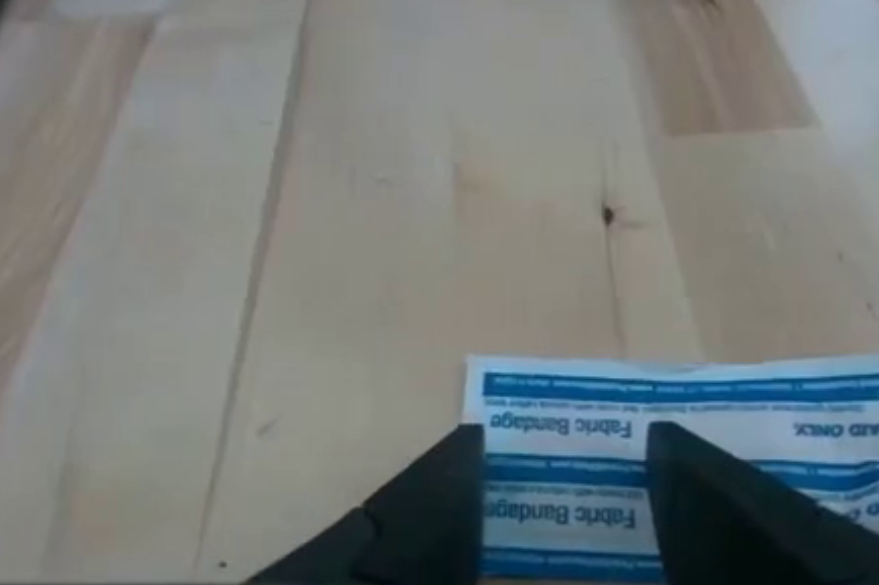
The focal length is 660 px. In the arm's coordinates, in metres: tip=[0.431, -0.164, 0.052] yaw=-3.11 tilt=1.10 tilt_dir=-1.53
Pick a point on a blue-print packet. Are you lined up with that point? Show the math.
Blue-print packet: pixel (770, 428)
Spot straight below the gripper: (571, 459)
Gap right in the picture ≈ 0.030 m
Gap up in the picture ≈ -0.002 m
Picture right, in the arm's axes = (cos(yaw), sin(yaw)) = (cos(-3.11), sin(-3.11)) = (-1.000, -0.032)
Picture up, in the arm's axes = (-sin(yaw), cos(yaw)) = (0.032, -1.000)
Move = gap right × picture right + gap up × picture up = 0.030 × (-1.000, -0.032) + (-0.002) × (0.032, -1.000) = (-0.030, 0.001) m
New position = tip + move = (0.431, -0.164) + (-0.030, 0.001) = (0.401, -0.163) m
Length of the move = √((-0.030)² + 0.001²) = 0.030 m
Lined up (within 0.02 m)? 0.030 ≥ 0.02, so no
